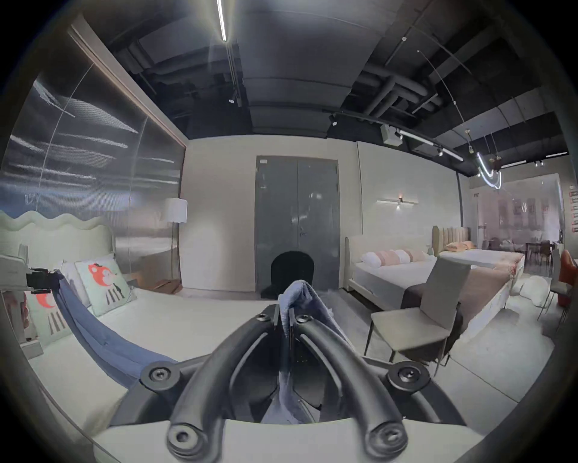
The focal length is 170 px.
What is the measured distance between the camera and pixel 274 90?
1.68 m

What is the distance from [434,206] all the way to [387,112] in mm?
2482

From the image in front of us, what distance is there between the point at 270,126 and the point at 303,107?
76.9 cm

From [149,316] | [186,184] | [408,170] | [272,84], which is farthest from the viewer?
[408,170]

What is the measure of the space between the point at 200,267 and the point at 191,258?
0.22 meters

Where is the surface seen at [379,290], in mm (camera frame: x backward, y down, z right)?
(-1813, 705, 1095)

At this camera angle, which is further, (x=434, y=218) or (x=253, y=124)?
(x=434, y=218)

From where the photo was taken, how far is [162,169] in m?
2.04

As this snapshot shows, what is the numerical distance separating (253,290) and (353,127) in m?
3.72

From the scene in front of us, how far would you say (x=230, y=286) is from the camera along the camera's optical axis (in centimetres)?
271.7

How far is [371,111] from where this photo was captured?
8.918ft

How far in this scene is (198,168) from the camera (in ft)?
8.75

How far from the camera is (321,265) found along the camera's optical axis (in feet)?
9.51

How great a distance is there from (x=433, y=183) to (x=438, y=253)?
67.39 inches

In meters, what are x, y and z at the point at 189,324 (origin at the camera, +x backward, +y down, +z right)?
(-0.775, 0.521, -0.568)

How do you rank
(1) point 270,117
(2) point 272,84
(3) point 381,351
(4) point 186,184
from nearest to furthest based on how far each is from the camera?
(3) point 381,351 → (2) point 272,84 → (1) point 270,117 → (4) point 186,184

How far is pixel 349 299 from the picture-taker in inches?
95.78

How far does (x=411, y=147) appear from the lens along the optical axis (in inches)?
120.79

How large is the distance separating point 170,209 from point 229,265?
1.32m

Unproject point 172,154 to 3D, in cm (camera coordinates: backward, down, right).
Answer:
(-224.1, -131.2, -195.7)

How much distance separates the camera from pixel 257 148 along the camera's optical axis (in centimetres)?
276.4

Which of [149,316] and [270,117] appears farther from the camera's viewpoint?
[270,117]

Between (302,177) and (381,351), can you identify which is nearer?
(381,351)
